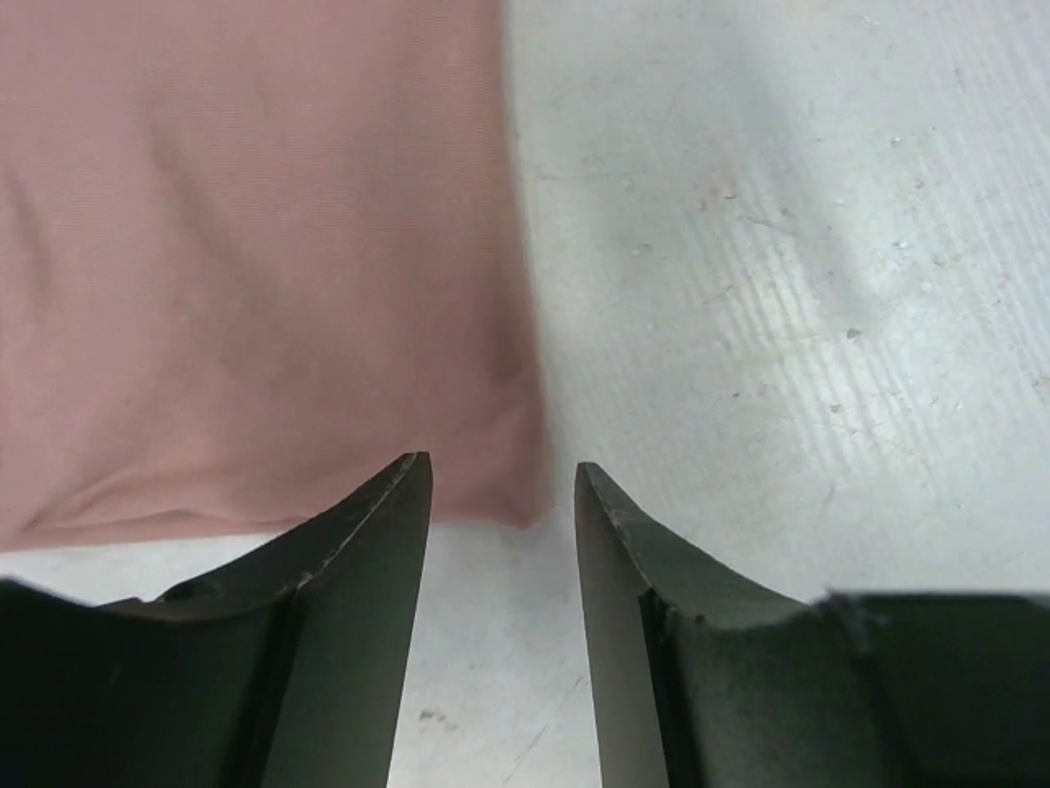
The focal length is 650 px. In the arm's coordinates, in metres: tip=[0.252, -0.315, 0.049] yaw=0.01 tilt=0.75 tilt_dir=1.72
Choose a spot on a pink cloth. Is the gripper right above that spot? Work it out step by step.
Pink cloth: pixel (264, 279)
Going straight down, the gripper lands at: (523, 442)
Gap right in the image ≈ -0.077 m
Gap up in the image ≈ 0.047 m
Image right, in the arm's axes = (cos(yaw), sin(yaw)) = (cos(0.01), sin(0.01)) = (1.000, 0.010)
Image up, in the arm's axes = (-sin(yaw), cos(yaw)) = (-0.010, 1.000)
Move = gap right × image right + gap up × image up = -0.077 × (1.000, 0.010) + 0.047 × (-0.010, 1.000) = (-0.077, 0.046) m
Target = tip + move = (0.252, -0.315) + (-0.077, 0.046) = (0.175, -0.269) m
Distance to move = √((-0.077)² + 0.046²) = 0.090 m
Lined up (within 0.02 m)? 0.090 ≥ 0.02, so no
